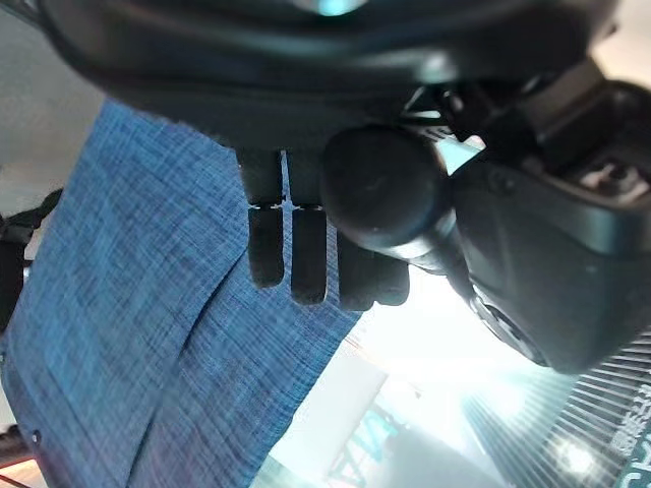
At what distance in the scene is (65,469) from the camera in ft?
1.091

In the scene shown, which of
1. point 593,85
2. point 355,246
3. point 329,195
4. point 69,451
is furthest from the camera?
point 69,451

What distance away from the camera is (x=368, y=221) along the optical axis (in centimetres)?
7.1

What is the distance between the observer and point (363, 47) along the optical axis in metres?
0.046

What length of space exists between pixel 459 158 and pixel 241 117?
2.02 inches

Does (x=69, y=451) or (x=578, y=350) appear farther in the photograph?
(x=69, y=451)

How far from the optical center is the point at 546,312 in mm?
66

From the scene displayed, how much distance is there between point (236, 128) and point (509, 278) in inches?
2.80

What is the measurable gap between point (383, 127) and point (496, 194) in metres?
0.029

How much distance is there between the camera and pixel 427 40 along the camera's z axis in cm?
4.5

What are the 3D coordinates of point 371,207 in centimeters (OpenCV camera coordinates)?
(0.8, -1.1, 7.0)

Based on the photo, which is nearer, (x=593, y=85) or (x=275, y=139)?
(x=593, y=85)

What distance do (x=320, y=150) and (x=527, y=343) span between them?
0.241ft

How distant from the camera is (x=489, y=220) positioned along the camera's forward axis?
6.7 centimetres

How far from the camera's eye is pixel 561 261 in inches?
2.27

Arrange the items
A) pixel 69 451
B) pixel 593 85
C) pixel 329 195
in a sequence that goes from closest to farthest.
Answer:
1. pixel 593 85
2. pixel 329 195
3. pixel 69 451

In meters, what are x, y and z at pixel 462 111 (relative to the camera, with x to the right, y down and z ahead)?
(0.025, -0.030, 0.063)

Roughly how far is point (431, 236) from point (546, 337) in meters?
0.034

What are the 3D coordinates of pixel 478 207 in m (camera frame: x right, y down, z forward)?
(0.031, -0.011, 0.068)

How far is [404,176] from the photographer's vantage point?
2.72 inches

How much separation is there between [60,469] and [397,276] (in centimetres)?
46.5

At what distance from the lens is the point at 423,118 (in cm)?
7.1

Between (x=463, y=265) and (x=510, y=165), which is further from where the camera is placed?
(x=463, y=265)
